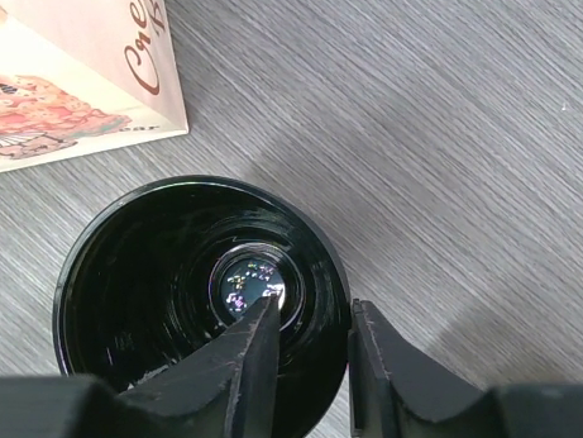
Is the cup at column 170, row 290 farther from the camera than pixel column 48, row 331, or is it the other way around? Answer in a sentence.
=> The farther one is pixel column 48, row 331.
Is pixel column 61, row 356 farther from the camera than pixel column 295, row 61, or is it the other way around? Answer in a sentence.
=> The farther one is pixel column 295, row 61.
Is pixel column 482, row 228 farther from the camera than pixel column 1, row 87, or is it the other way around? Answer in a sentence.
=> The farther one is pixel column 482, row 228.
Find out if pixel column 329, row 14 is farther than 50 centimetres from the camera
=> no
